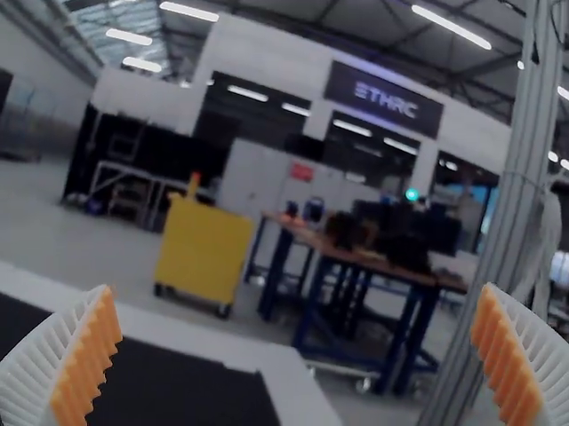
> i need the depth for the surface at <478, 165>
658.6 centimeters
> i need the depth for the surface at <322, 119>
629.0 centimeters
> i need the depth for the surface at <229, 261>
405.6 centimeters
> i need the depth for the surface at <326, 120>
629.6 centimeters
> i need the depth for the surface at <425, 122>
647.7 centimeters
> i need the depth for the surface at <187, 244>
401.7 centimeters
